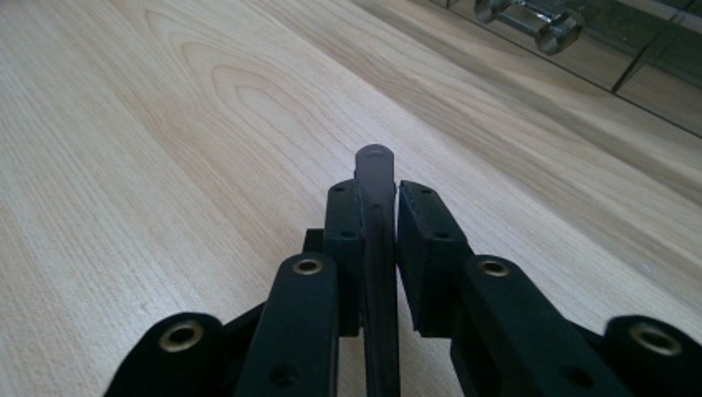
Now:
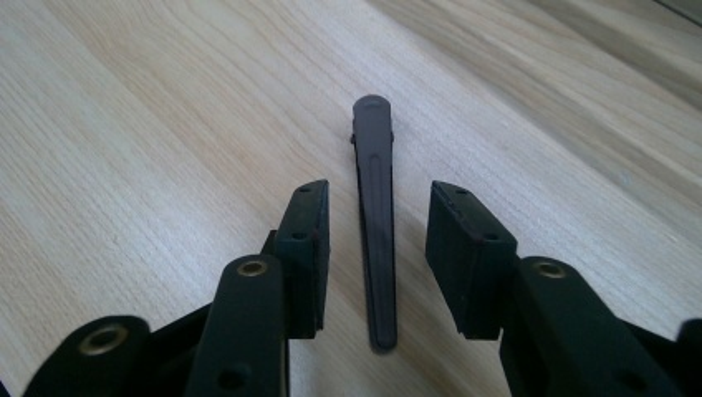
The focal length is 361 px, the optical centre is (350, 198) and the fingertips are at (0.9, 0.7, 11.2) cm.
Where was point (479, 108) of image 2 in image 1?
[502, 197]
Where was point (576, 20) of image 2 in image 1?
[581, 128]
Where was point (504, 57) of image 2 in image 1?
[521, 154]
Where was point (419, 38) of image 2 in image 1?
[445, 136]
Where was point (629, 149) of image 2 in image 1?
[648, 241]
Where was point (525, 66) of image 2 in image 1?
[541, 164]
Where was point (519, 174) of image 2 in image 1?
[547, 260]
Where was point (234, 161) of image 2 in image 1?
[271, 234]
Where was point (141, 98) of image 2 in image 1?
[188, 172]
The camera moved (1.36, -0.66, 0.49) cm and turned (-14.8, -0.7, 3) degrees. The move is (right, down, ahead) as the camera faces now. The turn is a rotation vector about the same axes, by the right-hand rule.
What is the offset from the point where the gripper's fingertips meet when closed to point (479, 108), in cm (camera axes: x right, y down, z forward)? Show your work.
In image 1: (502, 197)
Lens distortion: small
Corrected for the turn = (502, 197) rotated by (14.8, 0.7, -3) degrees = (510, 93)
Disparity in x = 510 - 479 = 31 px
Pixels from centre = 510 - 350 = 160 px
Depth = (focal length * move right - pixels from centre * move ahead) / disparity = (361 * 1.36 - 160 * 0.49) / 31 = (490.96 - 78.4) / 31 = 412.56 / 31 = 13.3 cm
Right of the camera = (x - centre x) * depth / focal length = (479 - 350) * 13.3 / 361 = 4.8 cm
Down from the camera = (y - centre y) * depth / focal length = (108 - 198) * 13.3 / 361 = -3.3 cm
Offset = (right, down, depth) - fingertips = (4.8, -3.3, 13.3) - (0.9, 0.7, 11.2) = (3.9, -4.0, 2.1) cm
Would closing now pinch that exact spot? no
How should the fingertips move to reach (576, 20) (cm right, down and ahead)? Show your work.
In image 1: (581, 128)
Lens distortion: small
Corrected for the turn = (581, 128) rotated by (14.8, 0.7, -3) degrees = (603, 9)
Disparity in x = 603 - 576 = 27 px
Pixels from centre = 603 - 350 = 253 px
Depth = (focal length * move right - pixels from centre * move ahead) / disparity = (361 * 1.36 - 253 * 0.49) / 27 = (490.96 - 123.97) / 27 = 366.99 / 27 = 13.6 cm
Right of the camera = (x - centre x) * depth / focal length = (576 - 350) * 13.6 / 361 = 8.5 cm
Down from the camera = (y - centre y) * depth / focal length = (20 - 198) * 13.6 / 361 = -6.7 cm
Offset = (right, down, depth) - fingertips = (8.5, -6.7, 13.6) - (0.9, 0.7, 11.2) = (7.6, -7.4, 2.4) cm
Would closing now pinch that exact spot? no
